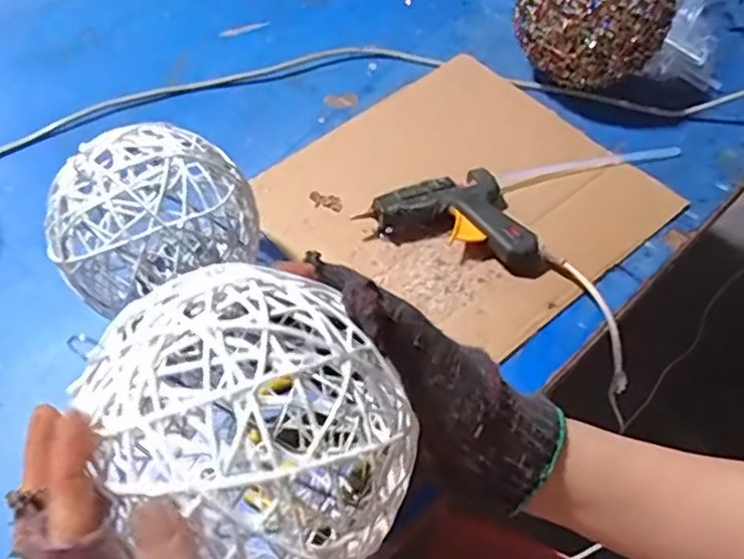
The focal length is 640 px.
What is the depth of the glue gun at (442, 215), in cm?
58.1
